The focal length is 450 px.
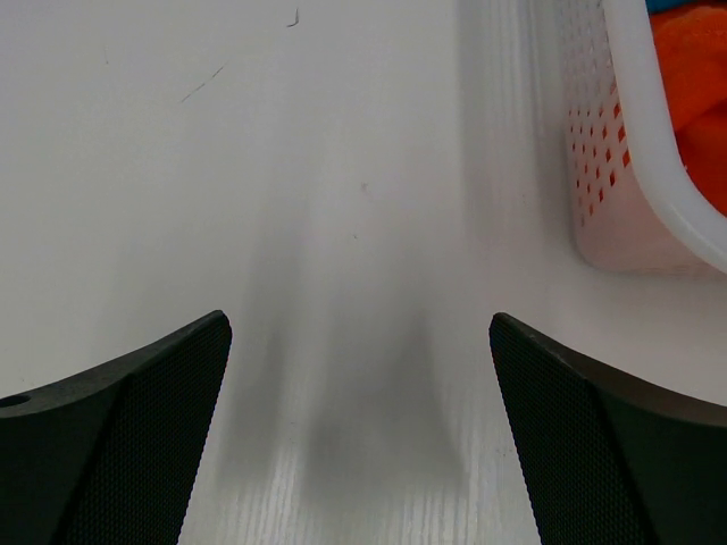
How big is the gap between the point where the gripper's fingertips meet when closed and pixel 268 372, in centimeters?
7.2

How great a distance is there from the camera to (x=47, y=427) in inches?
2.64

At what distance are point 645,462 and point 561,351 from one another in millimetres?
43

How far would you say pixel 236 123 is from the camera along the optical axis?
242 millimetres

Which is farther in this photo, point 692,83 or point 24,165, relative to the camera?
point 24,165

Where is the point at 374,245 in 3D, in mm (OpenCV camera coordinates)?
(5, -13, 223)

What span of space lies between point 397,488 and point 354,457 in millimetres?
22

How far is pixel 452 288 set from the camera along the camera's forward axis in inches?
8.57

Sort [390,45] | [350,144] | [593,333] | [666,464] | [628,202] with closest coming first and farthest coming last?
[666,464] < [628,202] < [593,333] < [350,144] < [390,45]

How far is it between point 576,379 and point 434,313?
121 millimetres

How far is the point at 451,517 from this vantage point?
0.187m

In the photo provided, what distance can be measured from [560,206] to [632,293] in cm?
5.6

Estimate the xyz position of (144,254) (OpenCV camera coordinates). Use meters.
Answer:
(-0.108, -0.008, 0.217)

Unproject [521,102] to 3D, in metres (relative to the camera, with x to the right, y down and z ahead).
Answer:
(0.090, -0.097, 0.254)

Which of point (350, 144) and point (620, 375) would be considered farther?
point (350, 144)

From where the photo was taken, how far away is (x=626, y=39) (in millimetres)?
137

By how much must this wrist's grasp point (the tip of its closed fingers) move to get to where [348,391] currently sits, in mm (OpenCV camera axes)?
(-5, 36, 52)

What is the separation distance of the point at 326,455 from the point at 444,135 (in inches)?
6.87

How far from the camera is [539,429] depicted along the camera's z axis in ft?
0.371

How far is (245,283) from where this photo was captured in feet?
0.704

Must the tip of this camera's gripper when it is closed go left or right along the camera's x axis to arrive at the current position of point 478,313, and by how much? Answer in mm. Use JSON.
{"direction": "right", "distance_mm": 58}

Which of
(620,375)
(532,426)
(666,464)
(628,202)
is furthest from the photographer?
(628,202)

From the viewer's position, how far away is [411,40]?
265 millimetres

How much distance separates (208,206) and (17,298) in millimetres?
98

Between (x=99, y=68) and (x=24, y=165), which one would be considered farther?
(x=99, y=68)

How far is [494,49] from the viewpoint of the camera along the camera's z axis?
10.46 inches

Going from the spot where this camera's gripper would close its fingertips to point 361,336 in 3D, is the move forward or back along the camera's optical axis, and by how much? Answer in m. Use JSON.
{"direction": "forward", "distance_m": 0.059}
